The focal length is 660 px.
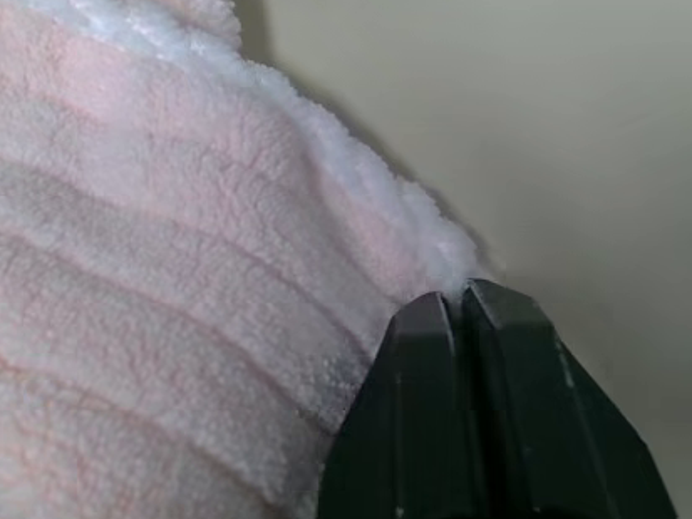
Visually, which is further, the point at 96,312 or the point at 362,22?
the point at 362,22

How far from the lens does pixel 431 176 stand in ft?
0.32

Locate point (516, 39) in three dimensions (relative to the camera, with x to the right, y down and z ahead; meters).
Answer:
(0.030, -0.038, 0.114)

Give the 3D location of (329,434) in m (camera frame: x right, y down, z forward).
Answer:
(-0.002, 0.020, 0.077)

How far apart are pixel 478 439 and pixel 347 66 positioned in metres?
0.06

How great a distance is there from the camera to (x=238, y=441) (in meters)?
0.07

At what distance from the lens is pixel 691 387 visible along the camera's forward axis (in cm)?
8.9

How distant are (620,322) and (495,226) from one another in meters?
0.02

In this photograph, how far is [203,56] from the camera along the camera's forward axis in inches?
3.90

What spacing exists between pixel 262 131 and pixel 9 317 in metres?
0.04

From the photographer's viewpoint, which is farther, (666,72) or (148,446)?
(666,72)

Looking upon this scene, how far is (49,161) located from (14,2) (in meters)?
0.03

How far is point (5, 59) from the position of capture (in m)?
0.10

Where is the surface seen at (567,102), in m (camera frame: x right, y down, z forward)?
(0.037, -0.026, 0.109)

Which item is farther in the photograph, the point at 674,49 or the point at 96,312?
the point at 674,49

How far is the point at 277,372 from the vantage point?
0.08m

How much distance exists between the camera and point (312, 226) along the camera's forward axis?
0.304ft

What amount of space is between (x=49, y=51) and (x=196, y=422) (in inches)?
2.35

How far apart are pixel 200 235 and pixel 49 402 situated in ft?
0.09

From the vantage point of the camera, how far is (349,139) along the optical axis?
0.10m

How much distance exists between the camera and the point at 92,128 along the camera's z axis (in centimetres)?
9.3
